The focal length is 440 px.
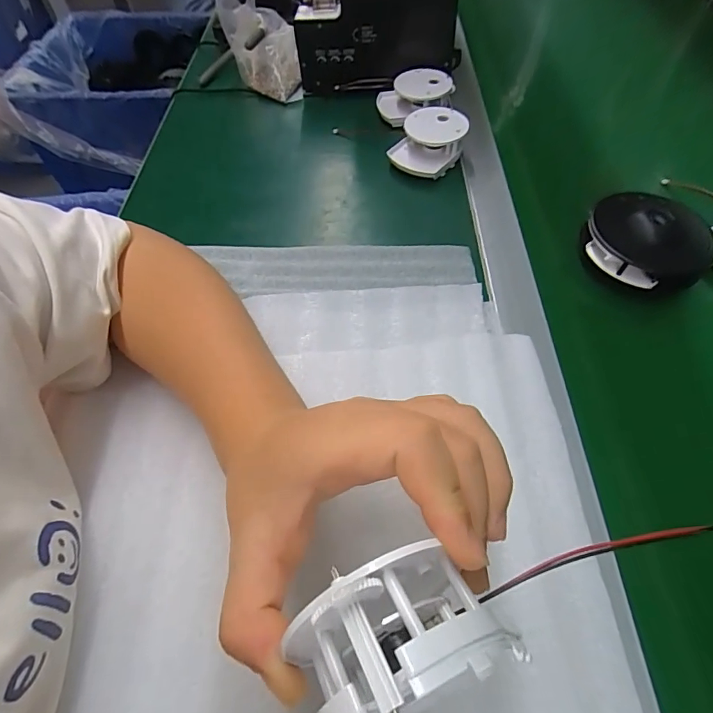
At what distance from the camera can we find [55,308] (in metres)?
0.237

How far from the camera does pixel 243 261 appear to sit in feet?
1.286

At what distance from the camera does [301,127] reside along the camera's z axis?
1.740 feet

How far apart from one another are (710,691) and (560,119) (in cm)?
131.4

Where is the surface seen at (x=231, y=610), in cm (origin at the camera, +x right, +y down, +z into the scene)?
(-4.1, 8.3, 14.4)

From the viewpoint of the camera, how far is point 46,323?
236mm

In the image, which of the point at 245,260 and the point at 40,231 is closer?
the point at 40,231

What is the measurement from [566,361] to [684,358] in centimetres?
15.3

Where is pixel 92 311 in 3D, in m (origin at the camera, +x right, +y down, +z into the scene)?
(-0.153, -0.026, 0.256)

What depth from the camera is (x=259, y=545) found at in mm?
157

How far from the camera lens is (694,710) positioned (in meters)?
0.534

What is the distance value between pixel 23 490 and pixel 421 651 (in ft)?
0.692

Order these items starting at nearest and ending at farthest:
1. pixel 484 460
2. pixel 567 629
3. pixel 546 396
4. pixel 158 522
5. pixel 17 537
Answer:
1. pixel 484 460
2. pixel 17 537
3. pixel 567 629
4. pixel 158 522
5. pixel 546 396

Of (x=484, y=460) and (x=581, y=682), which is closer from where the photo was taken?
(x=484, y=460)

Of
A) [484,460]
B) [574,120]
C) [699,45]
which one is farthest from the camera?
[574,120]

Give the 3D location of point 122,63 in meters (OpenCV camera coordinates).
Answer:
(-0.594, -0.746, 1.124)

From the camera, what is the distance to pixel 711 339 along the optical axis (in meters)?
0.606

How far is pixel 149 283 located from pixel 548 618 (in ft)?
0.993

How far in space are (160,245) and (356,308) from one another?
0.486ft

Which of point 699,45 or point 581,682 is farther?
point 699,45

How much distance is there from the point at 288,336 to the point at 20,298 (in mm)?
165

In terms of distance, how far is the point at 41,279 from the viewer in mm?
232

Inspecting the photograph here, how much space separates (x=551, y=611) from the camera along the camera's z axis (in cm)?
22.6
